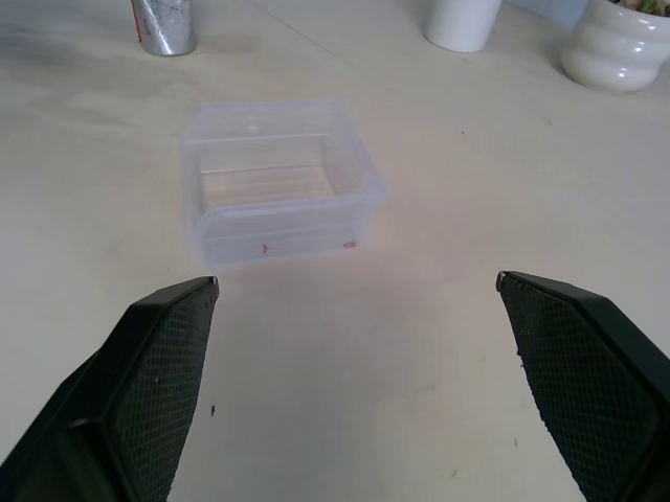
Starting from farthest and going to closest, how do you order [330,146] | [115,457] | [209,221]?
1. [330,146]
2. [209,221]
3. [115,457]

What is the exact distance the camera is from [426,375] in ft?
0.560

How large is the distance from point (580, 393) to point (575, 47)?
492mm

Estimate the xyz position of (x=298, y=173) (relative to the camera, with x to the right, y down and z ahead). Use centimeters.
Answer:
(-2.0, -5.3, 28.4)

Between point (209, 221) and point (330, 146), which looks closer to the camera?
point (209, 221)

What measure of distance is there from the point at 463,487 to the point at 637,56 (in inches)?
18.11

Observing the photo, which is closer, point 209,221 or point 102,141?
point 209,221

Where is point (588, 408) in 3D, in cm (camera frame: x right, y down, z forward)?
(4.4, 2.7, 6.9)

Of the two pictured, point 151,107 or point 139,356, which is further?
point 151,107

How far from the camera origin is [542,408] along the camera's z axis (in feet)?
0.274

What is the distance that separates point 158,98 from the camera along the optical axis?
33.3 centimetres

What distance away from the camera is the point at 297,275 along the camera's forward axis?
0.223m

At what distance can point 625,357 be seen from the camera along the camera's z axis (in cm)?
6.3

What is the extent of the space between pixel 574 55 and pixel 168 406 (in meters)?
0.527

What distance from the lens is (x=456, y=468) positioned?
0.490ft

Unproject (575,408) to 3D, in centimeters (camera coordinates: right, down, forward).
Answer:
(4.4, 2.8, 7.3)

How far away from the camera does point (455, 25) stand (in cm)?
45.1

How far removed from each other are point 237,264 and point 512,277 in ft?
0.510

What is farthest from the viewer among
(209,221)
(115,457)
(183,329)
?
(209,221)

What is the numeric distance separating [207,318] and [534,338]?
2.88 inches

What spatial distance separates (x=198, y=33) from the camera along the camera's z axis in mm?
424

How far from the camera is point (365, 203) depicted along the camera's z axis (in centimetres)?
21.0
